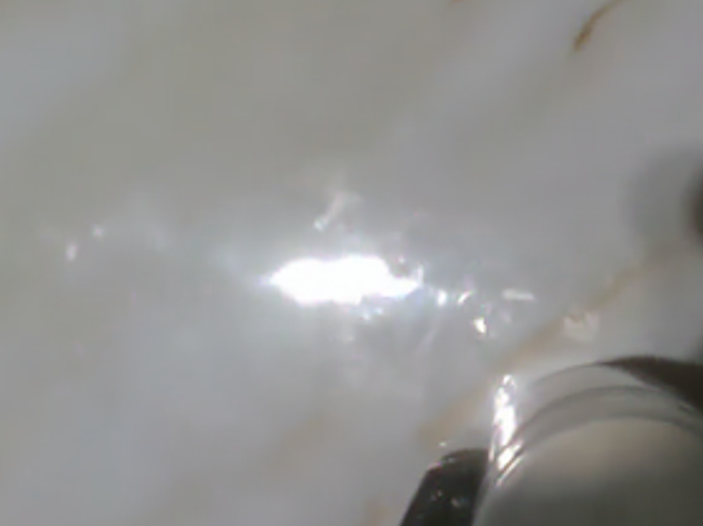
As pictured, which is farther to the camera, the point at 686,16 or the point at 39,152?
the point at 39,152

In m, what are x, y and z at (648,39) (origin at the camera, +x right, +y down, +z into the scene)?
(0.079, -0.060, 0.299)

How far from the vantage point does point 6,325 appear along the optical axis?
0.321 m

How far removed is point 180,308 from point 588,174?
11.5 cm

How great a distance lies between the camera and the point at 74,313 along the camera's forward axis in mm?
319

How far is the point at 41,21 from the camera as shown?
321 mm

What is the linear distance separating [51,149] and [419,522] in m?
0.139

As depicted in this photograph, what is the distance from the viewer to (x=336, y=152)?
310mm

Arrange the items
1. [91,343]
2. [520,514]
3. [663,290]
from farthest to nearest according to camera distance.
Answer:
[91,343]
[663,290]
[520,514]

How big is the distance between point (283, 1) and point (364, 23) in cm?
2.2

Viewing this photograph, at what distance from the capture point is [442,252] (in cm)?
30.6

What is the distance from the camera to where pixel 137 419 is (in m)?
0.317

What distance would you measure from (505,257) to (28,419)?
5.31 inches

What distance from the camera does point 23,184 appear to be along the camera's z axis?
32.1 cm

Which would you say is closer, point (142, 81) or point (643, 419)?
point (643, 419)

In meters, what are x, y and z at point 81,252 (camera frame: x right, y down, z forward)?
(-0.071, -0.002, 0.319)

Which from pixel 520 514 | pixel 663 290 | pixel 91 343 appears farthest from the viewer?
pixel 91 343

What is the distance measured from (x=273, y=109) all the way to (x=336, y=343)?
0.065m

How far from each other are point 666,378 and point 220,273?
12.3 cm

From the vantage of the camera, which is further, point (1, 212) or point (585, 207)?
point (1, 212)

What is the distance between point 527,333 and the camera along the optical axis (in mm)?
302

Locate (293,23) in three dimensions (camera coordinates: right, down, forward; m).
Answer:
(-0.015, -0.064, 0.312)

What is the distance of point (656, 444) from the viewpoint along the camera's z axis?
219mm
